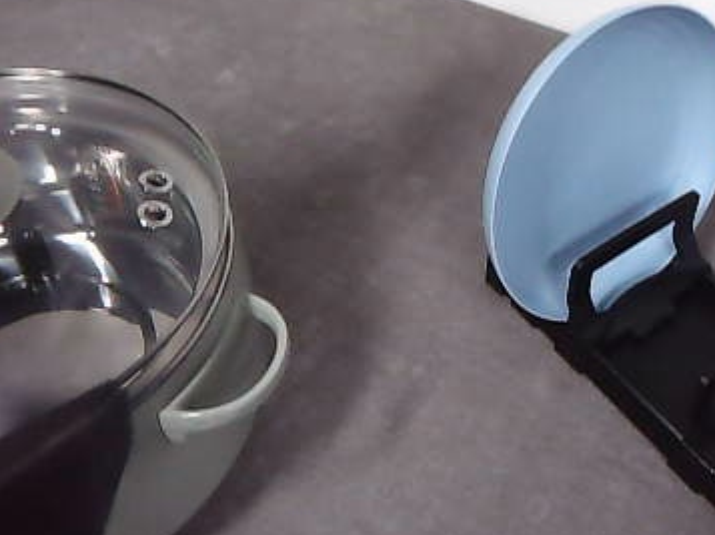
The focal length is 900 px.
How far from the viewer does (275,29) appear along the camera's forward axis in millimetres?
792

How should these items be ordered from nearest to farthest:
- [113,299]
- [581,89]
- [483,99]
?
[581,89] < [113,299] < [483,99]

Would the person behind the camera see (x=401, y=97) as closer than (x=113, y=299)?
No

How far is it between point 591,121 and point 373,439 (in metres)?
0.224

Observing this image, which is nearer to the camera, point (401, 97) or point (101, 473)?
point (101, 473)

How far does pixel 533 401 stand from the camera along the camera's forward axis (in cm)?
54.5

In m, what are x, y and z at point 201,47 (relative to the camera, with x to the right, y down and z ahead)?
(-0.132, -0.187, 0.776)

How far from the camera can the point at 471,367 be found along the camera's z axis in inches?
22.11

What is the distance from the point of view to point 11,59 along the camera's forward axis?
0.771 meters

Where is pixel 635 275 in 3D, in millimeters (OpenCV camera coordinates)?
(179, 6, 570)

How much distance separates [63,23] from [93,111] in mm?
339

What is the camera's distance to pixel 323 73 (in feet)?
2.461

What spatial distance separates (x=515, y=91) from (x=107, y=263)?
0.357m

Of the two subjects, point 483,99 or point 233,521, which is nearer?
point 233,521

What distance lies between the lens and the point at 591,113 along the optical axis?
50.9 centimetres

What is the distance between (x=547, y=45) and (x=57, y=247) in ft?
1.447

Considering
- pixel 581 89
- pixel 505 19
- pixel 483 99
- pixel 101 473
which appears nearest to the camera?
pixel 101 473

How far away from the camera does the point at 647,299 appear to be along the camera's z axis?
0.563 meters

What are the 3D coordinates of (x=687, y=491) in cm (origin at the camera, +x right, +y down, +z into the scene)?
(18.5, 12.6, 50.4)

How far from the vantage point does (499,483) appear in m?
0.513

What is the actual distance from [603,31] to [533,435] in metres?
0.235

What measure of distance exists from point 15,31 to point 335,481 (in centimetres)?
50.6

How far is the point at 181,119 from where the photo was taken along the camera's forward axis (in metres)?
0.493
